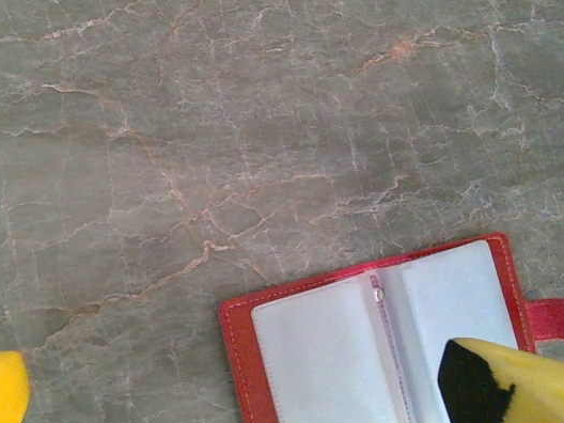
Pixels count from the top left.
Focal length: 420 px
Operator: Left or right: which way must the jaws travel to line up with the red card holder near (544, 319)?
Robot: right
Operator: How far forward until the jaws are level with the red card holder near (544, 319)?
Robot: 10.8 centimetres
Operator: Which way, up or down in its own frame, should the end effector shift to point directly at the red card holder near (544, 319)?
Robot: down
